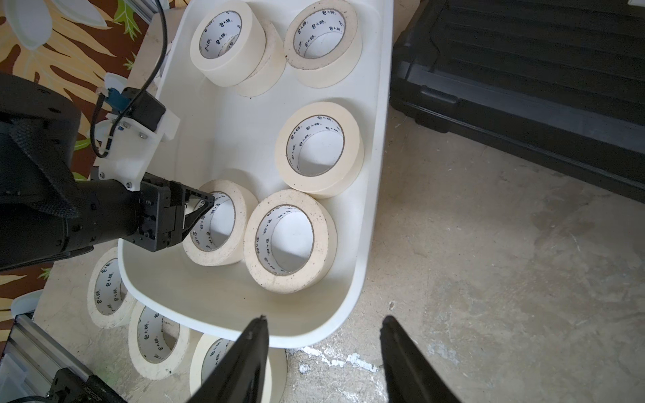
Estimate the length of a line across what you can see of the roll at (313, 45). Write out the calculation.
True size: about 11.2 cm
Endpoints: (285, 51), (361, 35)
Size in the image = sqrt((361 - 285)^2 + (51 - 35)^2) = 78 px
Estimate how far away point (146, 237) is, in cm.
23.4
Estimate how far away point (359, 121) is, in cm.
31.7
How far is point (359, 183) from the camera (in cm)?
29.6
